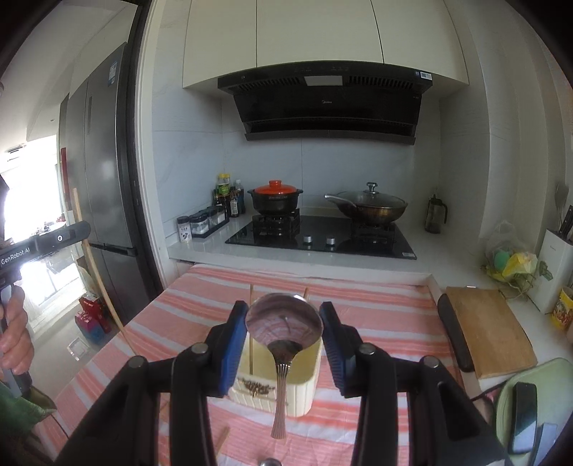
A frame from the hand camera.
Q1. Compute the depth of the spot at pixel (465, 226) in camera coordinates.
(A) 1.451 meters
(B) 0.695 meters
A1. B

Q2. I want to know how far the spot at pixel (302, 207) is from the camera.
(A) 11.092 meters
(B) 2.602 meters
(C) 5.372 meters
(D) 1.260 meters
A2. D

Q3. What's the distance from my viewpoint to the spoon at (285, 323)?
(A) 0.528 meters
(B) 0.320 meters
(C) 0.194 meters
(D) 0.118 meters
A3. D

Q4. Can you tell how far the tabletop at (376, 315) is from the camera?
(A) 0.097 meters
(B) 0.306 meters
(C) 0.543 meters
(D) 0.172 meters
A4. C

Q5. So how far away from us is the spot at pixel (135, 304) in this picture?
(A) 1.875 meters
(B) 1.081 meters
A5. B

